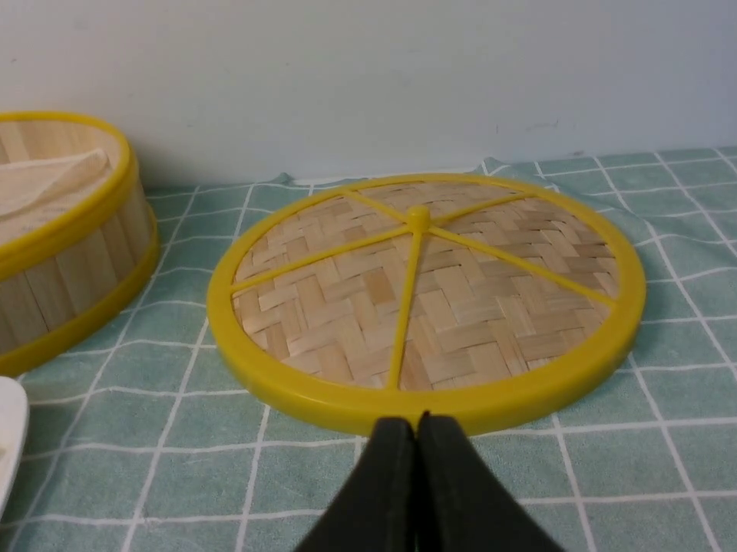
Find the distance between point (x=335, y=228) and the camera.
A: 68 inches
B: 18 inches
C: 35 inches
B
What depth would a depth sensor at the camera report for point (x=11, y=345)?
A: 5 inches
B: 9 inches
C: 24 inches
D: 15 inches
D
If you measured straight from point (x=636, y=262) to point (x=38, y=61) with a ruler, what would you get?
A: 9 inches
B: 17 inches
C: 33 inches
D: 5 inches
B
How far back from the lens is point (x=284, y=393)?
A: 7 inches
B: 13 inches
B
